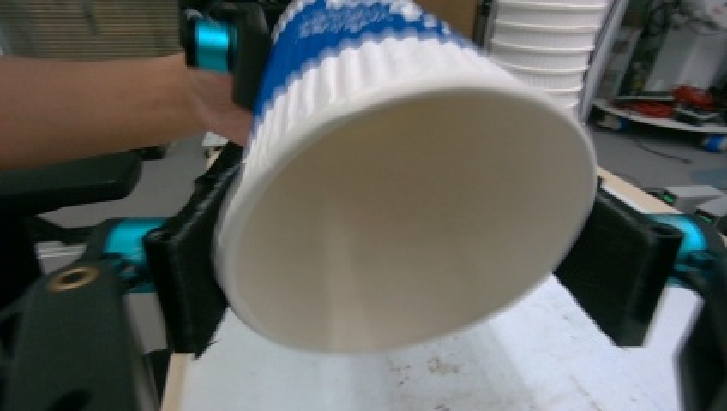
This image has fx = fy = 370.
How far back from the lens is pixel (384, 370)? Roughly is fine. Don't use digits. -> twenty-six centimetres
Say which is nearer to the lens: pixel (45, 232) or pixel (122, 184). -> pixel (122, 184)
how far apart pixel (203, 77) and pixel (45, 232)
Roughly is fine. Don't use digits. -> one hundred fifty-two centimetres
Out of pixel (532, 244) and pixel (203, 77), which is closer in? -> pixel (532, 244)
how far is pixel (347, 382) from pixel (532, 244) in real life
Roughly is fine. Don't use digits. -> twenty-one centimetres
